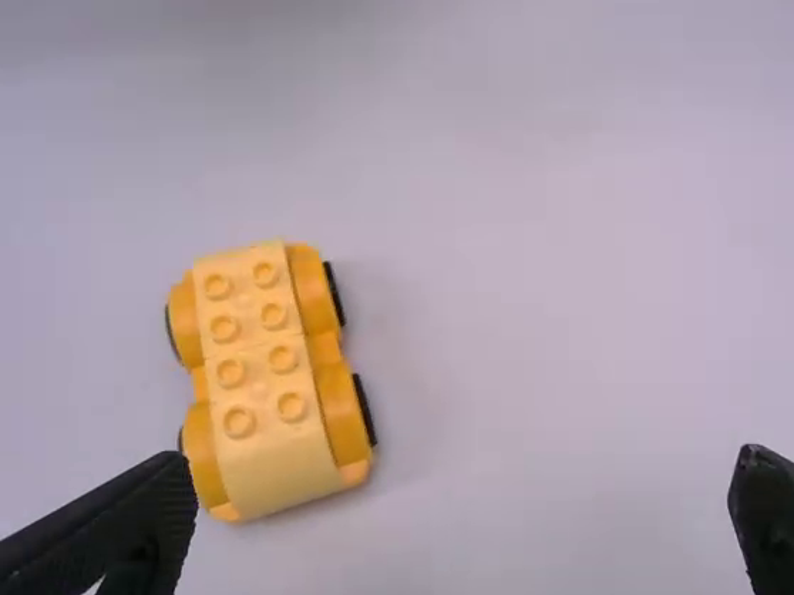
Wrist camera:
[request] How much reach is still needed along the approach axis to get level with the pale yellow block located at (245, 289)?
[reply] 9.7 cm more.
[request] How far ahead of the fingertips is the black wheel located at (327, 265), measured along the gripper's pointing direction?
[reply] Still 12.7 cm.
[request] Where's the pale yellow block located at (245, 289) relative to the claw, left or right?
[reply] Easy: left.
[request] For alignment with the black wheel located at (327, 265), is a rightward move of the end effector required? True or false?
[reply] False.
